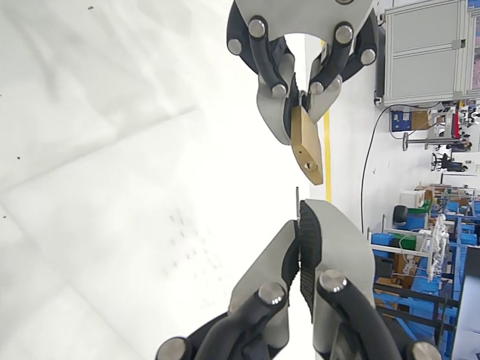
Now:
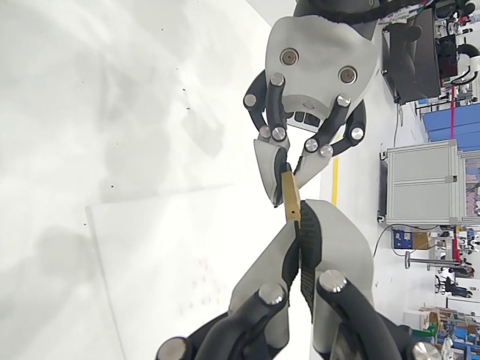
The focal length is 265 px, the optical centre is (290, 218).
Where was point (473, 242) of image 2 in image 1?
[474, 114]
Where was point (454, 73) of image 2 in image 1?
out of view
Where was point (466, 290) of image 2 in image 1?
[461, 164]
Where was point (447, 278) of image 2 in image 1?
[443, 155]
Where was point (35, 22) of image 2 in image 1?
out of view
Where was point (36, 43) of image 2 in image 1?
out of view
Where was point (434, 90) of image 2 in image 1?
out of view
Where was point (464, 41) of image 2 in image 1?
out of view
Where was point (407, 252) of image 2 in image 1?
[405, 134]
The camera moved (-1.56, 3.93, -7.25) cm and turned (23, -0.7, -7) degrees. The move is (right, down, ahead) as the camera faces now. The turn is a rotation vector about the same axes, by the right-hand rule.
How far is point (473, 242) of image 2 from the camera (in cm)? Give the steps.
In image 1: (474, 114)
Lens distortion: too large to triangulate
Depth ≈ 639.0 cm
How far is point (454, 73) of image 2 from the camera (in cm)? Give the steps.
In image 1: out of view, so can't triangulate
Depth ≈ 338.5 cm
